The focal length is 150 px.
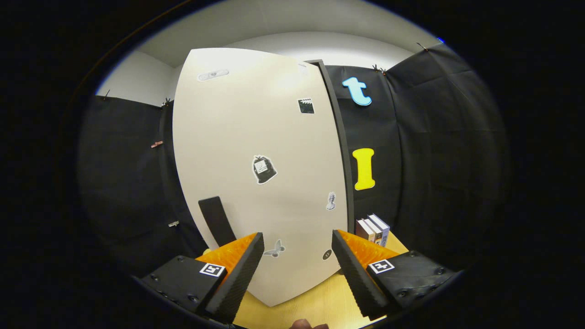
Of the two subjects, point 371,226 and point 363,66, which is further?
point 363,66

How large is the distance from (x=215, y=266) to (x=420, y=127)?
3.602 feet

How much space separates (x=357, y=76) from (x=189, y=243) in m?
1.880

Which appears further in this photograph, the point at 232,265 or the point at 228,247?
the point at 228,247

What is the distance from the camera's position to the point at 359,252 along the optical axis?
0.313 feet

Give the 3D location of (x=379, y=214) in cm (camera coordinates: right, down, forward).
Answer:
(61.2, 36.4, 92.8)

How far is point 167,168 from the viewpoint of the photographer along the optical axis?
2.653 ft

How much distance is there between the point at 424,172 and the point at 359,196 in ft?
1.615

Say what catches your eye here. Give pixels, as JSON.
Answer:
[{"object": "wooden table", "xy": [315, 304]}, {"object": "butterfly", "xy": [276, 250]}, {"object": "small black square", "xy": [305, 105]}]

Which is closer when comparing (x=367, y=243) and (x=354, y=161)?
(x=367, y=243)

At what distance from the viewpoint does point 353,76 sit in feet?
2.573

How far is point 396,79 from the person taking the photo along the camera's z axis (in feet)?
2.228

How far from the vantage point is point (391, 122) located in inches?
32.44

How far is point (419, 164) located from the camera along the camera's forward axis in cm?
72.9

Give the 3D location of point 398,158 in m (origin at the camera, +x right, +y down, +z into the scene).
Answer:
(0.707, -0.092, 0.856)

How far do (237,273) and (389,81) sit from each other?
1.306 m

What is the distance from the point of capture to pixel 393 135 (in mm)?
837

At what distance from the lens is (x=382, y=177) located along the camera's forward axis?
886mm
